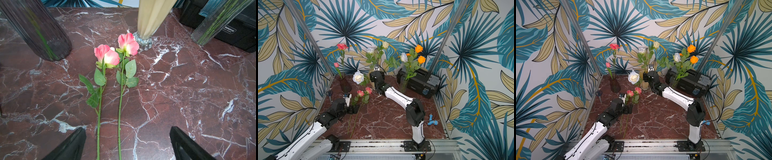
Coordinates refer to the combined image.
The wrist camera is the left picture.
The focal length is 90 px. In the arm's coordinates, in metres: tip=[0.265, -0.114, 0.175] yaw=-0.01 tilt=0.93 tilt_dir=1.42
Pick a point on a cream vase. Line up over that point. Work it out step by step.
Cream vase: pixel (151, 18)
Spot straight below the gripper: (117, 127)
Gap right in the image ~ 0.072 m
Gap up in the image ~ 0.255 m
Image right, in the arm's axes = (cos(yaw), sin(yaw)) = (cos(-0.01), sin(-0.01)) = (1.000, -0.010)
Image up, in the arm's axes = (-sin(yaw), cos(yaw)) = (0.010, 1.000)
Move = gap right * image right + gap up * image up = 0.072 * (1.000, -0.010) + 0.255 * (0.010, 1.000) = (0.075, 0.254) m
Goal = tip + move = (0.265, -0.114) + (0.075, 0.254) = (0.340, 0.140) m
Length of the move = sqrt(0.075**2 + 0.254**2) = 0.265 m
Lined up to begin with (within 0.02 m)? 0.265 >= 0.02, so no
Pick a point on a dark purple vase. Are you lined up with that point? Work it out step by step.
Dark purple vase: pixel (34, 27)
Spot straight below the gripper: (117, 127)
Gap right in the image ~ -0.203 m
Gap up in the image ~ 0.193 m
Image right, in the arm's axes = (cos(yaw), sin(yaw)) = (cos(-0.01), sin(-0.01)) = (1.000, -0.010)
Image up, in the arm's axes = (-sin(yaw), cos(yaw)) = (0.010, 1.000)
Move = gap right * image right + gap up * image up = -0.203 * (1.000, -0.010) + 0.193 * (0.010, 1.000) = (-0.201, 0.195) m
Goal = tip + move = (0.265, -0.114) + (-0.201, 0.195) = (0.064, 0.081) m
Length of the move = sqrt((-0.201)**2 + 0.195**2) = 0.280 m
Lined up (within 0.02 m)? 0.280 >= 0.02, so no
